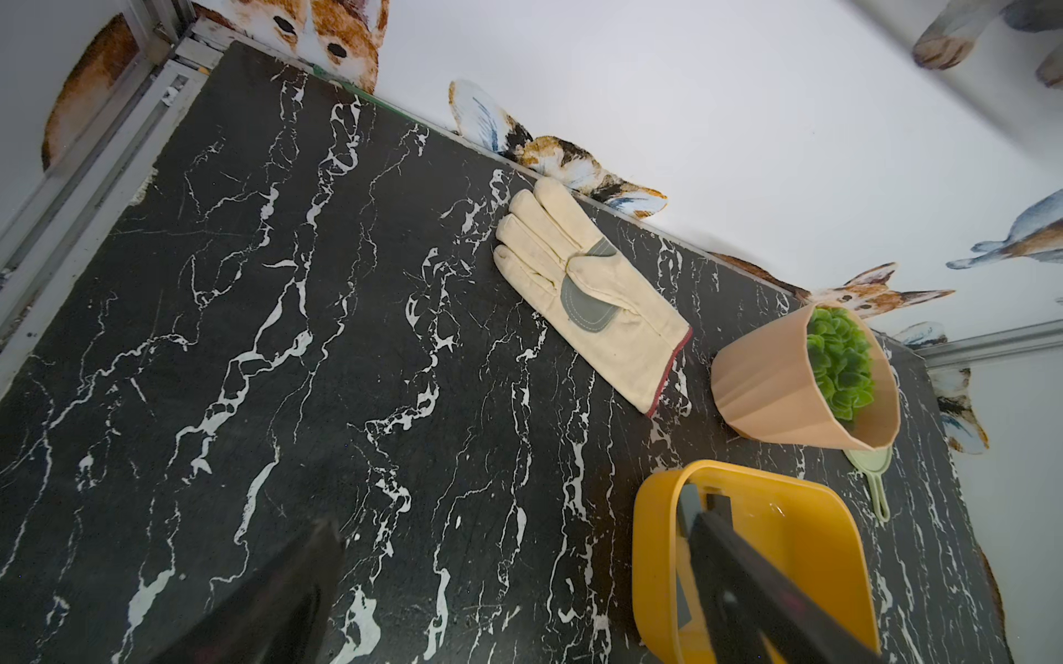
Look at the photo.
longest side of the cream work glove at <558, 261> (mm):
244
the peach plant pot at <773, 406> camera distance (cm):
36
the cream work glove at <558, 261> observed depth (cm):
40
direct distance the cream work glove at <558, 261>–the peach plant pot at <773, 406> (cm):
25
